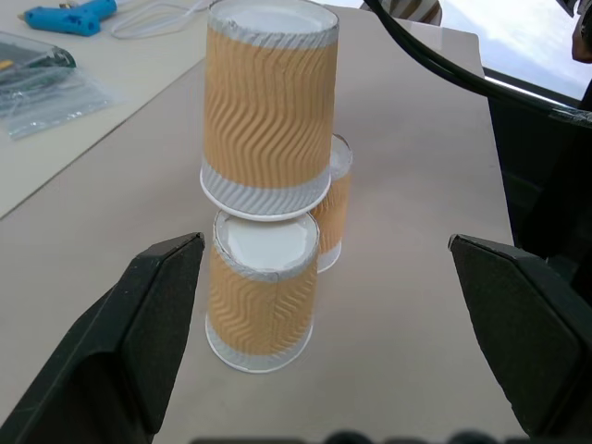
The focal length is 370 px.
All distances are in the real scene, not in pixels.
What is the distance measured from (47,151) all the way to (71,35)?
0.904 feet

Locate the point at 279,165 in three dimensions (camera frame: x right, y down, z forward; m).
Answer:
(-0.006, -0.023, 0.146)

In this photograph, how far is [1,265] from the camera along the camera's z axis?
23.8 centimetres

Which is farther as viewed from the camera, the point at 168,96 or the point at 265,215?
the point at 168,96

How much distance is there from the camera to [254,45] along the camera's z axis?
0.393 feet

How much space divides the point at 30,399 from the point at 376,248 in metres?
0.25

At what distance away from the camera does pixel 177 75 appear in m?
0.45

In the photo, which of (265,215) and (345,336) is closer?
(265,215)

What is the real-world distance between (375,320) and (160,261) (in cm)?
19.3

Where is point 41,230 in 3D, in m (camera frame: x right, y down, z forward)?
(-0.184, 0.005, 0.261)

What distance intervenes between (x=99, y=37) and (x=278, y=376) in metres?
0.52

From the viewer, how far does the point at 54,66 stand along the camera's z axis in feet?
1.28

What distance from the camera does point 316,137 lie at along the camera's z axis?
0.485 feet

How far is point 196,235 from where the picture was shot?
0.334 ft

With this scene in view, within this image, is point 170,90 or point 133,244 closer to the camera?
point 133,244

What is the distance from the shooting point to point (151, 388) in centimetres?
6.7

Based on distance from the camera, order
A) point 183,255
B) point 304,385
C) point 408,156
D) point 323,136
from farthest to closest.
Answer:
point 408,156 > point 304,385 > point 323,136 > point 183,255

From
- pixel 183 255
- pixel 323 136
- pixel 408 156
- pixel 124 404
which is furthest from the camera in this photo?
pixel 408 156

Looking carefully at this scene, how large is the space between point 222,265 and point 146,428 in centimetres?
9.9

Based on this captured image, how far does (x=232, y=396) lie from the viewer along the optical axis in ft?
0.66

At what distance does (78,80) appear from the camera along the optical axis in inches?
15.99

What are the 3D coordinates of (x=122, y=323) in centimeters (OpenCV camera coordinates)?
(-2.9, 1.7, 6.1)

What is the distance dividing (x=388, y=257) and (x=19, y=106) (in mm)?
379
